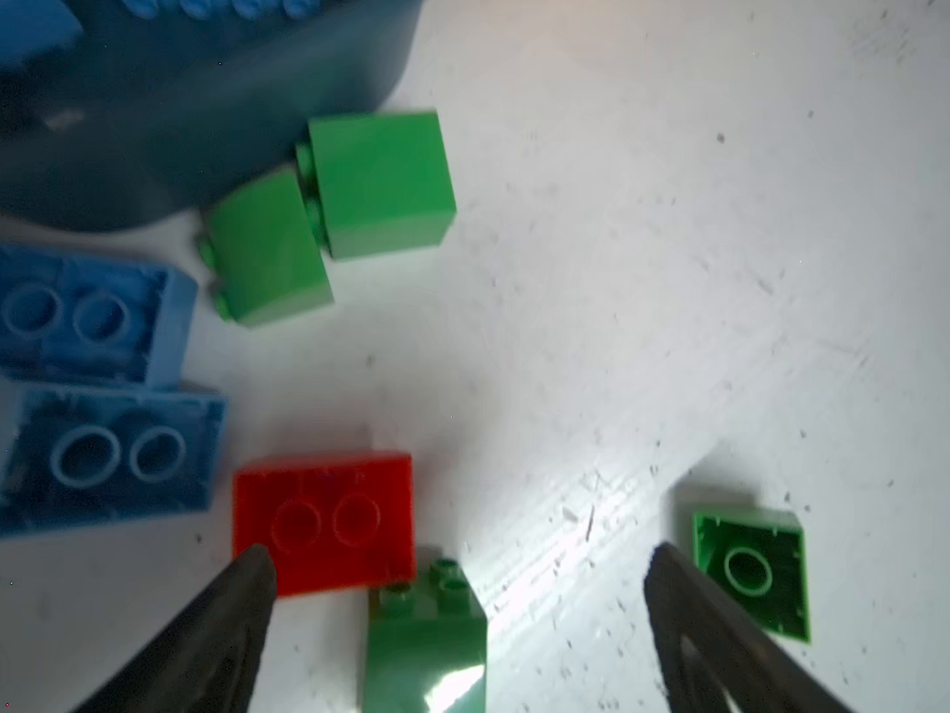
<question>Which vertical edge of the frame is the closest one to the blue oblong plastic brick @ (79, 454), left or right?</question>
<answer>left</answer>
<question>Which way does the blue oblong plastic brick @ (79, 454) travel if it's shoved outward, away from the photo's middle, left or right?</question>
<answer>left</answer>
